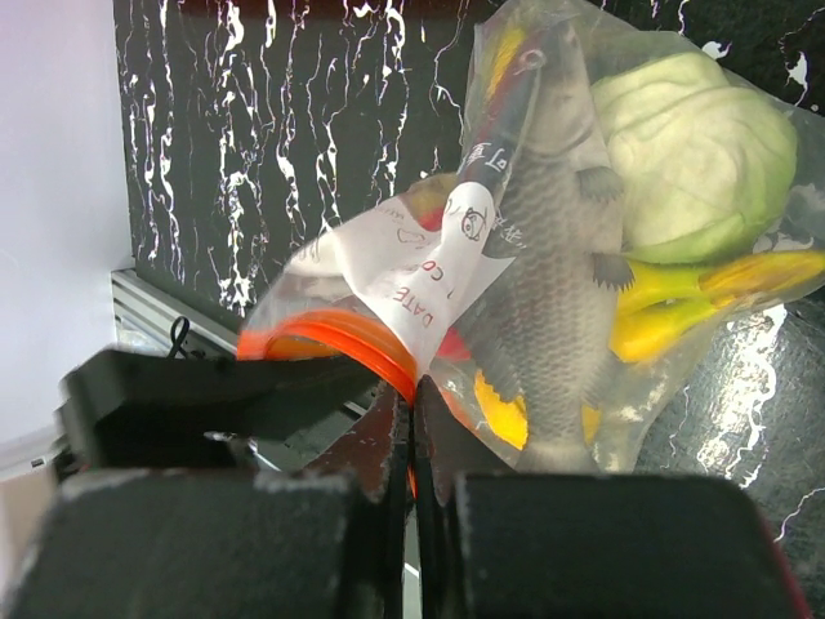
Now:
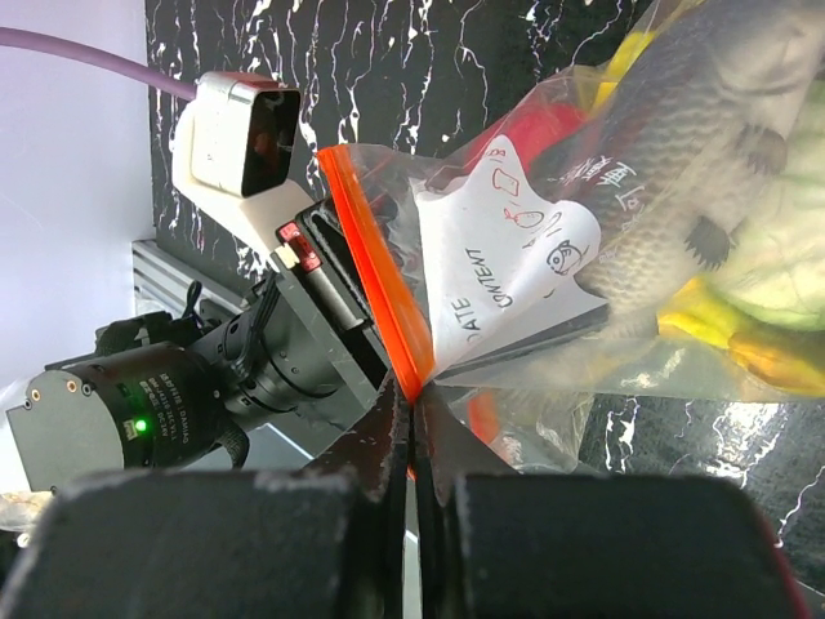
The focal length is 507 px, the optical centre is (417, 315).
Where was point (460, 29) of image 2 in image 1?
[435, 67]
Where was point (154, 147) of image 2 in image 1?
[129, 178]
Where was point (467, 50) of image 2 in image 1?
[441, 89]
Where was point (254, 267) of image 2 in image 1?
[237, 299]
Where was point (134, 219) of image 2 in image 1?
[112, 250]
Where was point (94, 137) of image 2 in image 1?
[68, 169]
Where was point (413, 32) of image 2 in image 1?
[387, 70]
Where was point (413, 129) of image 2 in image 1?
[391, 165]
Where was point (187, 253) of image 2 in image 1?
[168, 284]
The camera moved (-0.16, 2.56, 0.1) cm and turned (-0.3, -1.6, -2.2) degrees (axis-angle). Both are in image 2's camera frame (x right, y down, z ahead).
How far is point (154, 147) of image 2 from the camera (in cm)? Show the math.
Match in image 1: (129, 178)
Lens distortion: small
With the camera's turn undone = (129, 178) rotated by (0.3, 1.6, 2.2) degrees = (152, 167)
Disparity in y = 167 − 147 = 20 px
Pixels from centre = 167 − 315 = -148 px
Depth = (focal length × move down − pixels from centre × move ahead) ÷ disparity = (507 × 2.56 − (-148) × 0.1) ÷ 20 = (1297.92 − (-14.8)) ÷ 20 = 1312.72 ÷ 20 = 65.6 cm
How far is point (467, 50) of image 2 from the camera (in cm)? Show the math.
Match in image 1: (441, 89)
Lens distortion: small
With the camera's turn undone = (441, 89) rotated by (0.3, 1.6, 2.2) degrees = (464, 87)
Disparity in y = 87 − 50 = 37 px
Pixels from centre = 87 − 315 = -228 px
Depth = (focal length × move down − pixels from centre × move ahead) ÷ disparity = (507 × 2.56 − (-228) × 0.1) ÷ 37 = (1297.92 − (-22.8)) ÷ 37 = 1320.72 ÷ 37 = 35.7 cm
